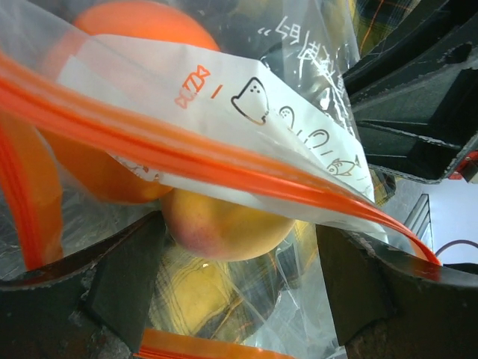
Which of the orange fruit near [134, 22] or the yellow-peach fruit near [224, 224] sits with a smaller gap to the image's lower border?
The yellow-peach fruit.
If the image's left-right axis were kept as is, which side of the orange fruit near [134, 22] would the yellow-peach fruit near [224, 224] be on: right or left?
Right.
Slicing the image top to bottom at a point between the orange fruit near [134, 22] and the yellow-peach fruit near [224, 224], would the yellow-peach fruit near [224, 224] be in the left or right half?
Right.
